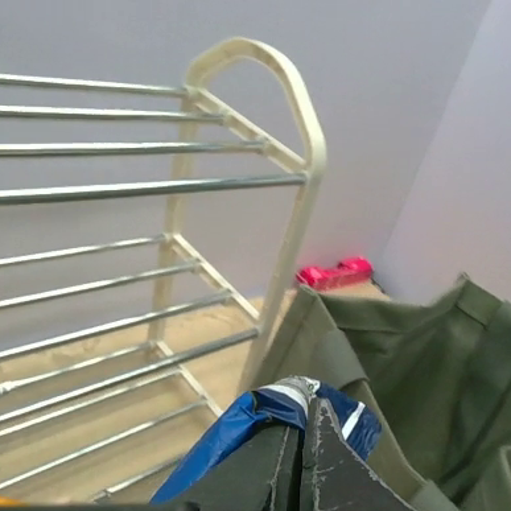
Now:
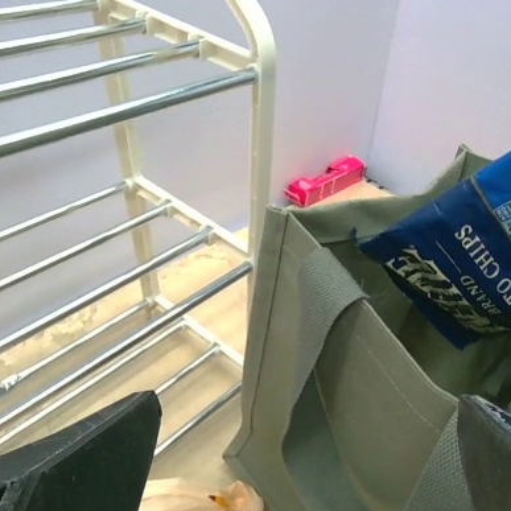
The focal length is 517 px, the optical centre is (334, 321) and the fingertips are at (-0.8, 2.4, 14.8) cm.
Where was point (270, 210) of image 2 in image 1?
[302, 289]
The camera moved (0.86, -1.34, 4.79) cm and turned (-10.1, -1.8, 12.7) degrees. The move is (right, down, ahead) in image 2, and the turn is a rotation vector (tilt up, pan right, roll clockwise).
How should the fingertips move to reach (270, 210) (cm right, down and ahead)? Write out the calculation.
Match in image 1: (302, 289)
Lens distortion: too large to triangulate
Depth ~ 30.4 cm
Right of the camera = (x - centre x) * depth / focal length = (270 - 334) * 30.4 / 517 = -3.8 cm
Down from the camera = (y - centre y) * depth / focal length = (210 - 321) * 30.4 / 517 = -6.5 cm
From the fingertips = (right, down, depth) - fingertips = (-3.8, -6.5, 30.4) - (-0.8, 2.4, 14.8) = (-3.0, -8.9, 15.6) cm
Between the fingers? no
